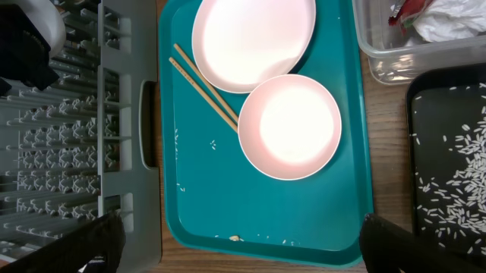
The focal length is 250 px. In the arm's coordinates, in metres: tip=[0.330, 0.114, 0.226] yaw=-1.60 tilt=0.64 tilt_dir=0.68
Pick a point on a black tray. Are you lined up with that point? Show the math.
Black tray: pixel (446, 108)
Spot straight below the gripper: (324, 171)
Error right in the picture: about 0.120 m
Error up in the picture: about 0.069 m
Picture right, in the arm's axes = (cos(yaw), sin(yaw)) = (cos(-1.60), sin(-1.60)) = (-0.029, -1.000)
Picture up, in the arm's axes = (-sin(yaw), cos(yaw)) = (1.000, -0.029)
Move = error right * picture right + error up * picture up = 0.120 * (-0.029, -1.000) + 0.069 * (1.000, -0.029) = (0.066, -0.122) m
Goal = tip + move = (0.330, 0.114) + (0.066, -0.122) = (0.396, -0.008) m
Distance to move = sqrt(0.066^2 + (-0.122)^2) = 0.139 m
Lined up (within 0.02 m)? 0.139 >= 0.02, so no
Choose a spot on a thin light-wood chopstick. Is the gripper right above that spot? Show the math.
Thin light-wood chopstick: pixel (172, 61)
Spot straight below the gripper: (324, 171)
Error right in the picture: about -0.244 m
Error up in the picture: about 0.174 m
Picture right, in the arm's axes = (cos(yaw), sin(yaw)) = (cos(-1.60), sin(-1.60)) = (-0.029, -1.000)
Picture up, in the arm's axes = (-sin(yaw), cos(yaw)) = (1.000, -0.029)
Move = error right * picture right + error up * picture up = -0.244 * (-0.029, -1.000) + 0.174 * (1.000, -0.029) = (0.181, 0.239) m
Goal = tip + move = (0.330, 0.114) + (0.181, 0.239) = (0.511, 0.353) m
Distance to move = sqrt(0.181^2 + 0.239^2) = 0.300 m
Lined up (within 0.02 m)? 0.300 >= 0.02, so no
